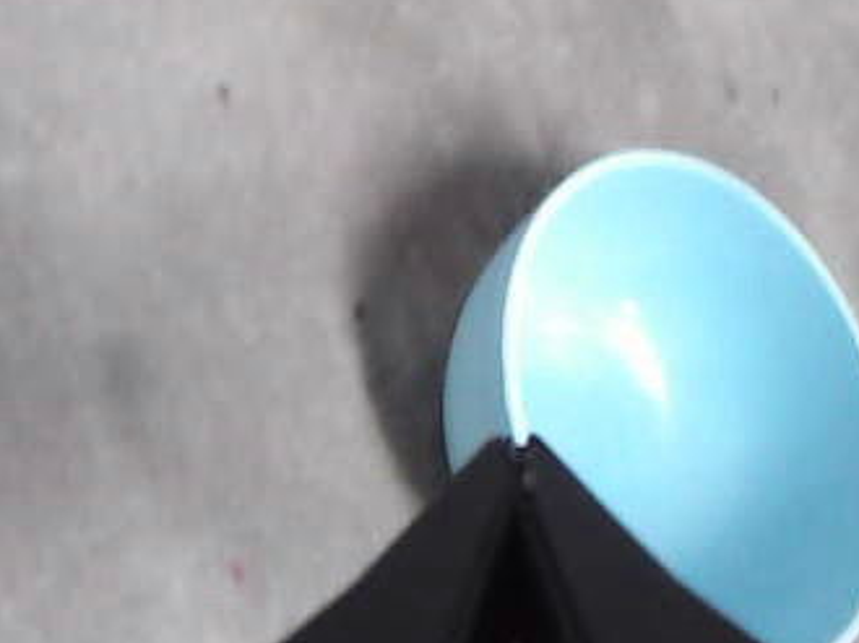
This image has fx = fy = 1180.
In this image, how far are the gripper's fingertips from the blue bowl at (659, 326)? 208 mm
